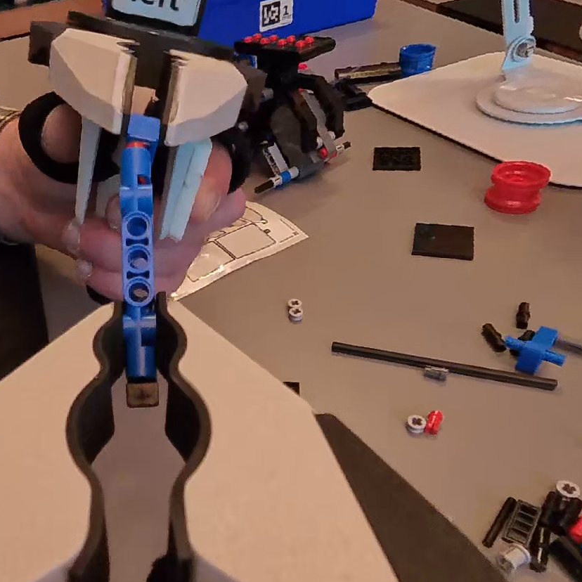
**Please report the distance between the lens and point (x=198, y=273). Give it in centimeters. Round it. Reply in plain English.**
The z-distance from the camera to point (x=198, y=273) is 35 cm.

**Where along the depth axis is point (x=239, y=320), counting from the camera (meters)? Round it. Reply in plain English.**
Seen from the camera, point (x=239, y=320) lies at a depth of 0.32 m.

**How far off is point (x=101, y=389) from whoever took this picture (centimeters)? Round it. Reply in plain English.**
Looking through the camera, point (x=101, y=389) is about 10 cm away.

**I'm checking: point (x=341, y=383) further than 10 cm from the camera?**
Yes

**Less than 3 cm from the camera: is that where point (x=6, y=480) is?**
No

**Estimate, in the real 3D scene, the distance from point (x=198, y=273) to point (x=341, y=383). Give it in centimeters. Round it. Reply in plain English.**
The distance from point (x=198, y=273) to point (x=341, y=383) is 12 cm.

